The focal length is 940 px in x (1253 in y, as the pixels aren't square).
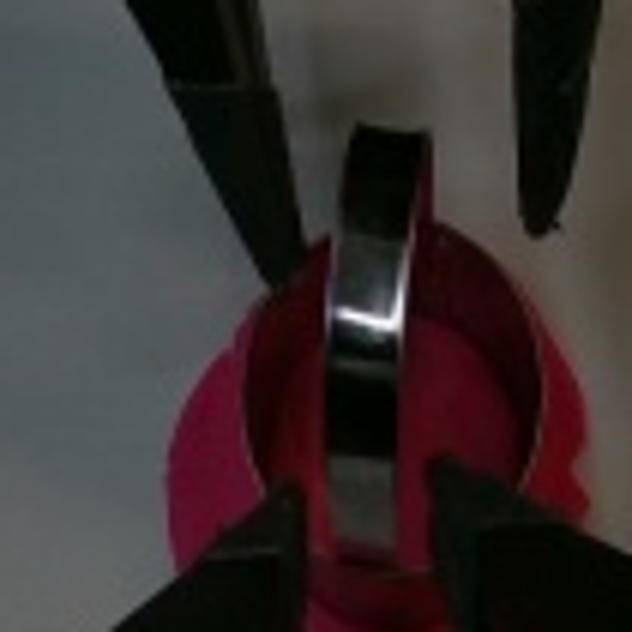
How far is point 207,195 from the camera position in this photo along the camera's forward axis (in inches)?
8.62

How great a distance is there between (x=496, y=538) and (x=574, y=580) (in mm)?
15

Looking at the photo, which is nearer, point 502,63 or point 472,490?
point 472,490

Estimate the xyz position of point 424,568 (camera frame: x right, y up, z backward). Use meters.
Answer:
(0.017, -0.029, -0.144)

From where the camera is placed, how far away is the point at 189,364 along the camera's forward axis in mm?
203

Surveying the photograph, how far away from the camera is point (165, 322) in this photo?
0.21 m

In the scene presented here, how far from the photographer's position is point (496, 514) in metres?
0.12

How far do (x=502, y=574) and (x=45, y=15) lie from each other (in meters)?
0.18

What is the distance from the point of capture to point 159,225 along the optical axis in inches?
8.55

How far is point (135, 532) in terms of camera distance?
191 millimetres

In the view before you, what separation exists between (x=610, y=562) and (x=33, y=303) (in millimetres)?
149

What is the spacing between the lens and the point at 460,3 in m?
0.23

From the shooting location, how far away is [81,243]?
21.8cm

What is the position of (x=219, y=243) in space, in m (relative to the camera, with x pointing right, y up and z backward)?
(-0.022, 0.012, -0.214)

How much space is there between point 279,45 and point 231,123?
87 millimetres

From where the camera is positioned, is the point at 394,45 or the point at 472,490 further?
the point at 394,45

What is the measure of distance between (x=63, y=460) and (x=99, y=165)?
0.185ft

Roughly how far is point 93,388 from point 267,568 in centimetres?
10.3

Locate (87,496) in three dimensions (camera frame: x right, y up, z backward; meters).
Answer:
(-0.047, -0.028, -0.195)

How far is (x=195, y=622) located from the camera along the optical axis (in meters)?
0.10
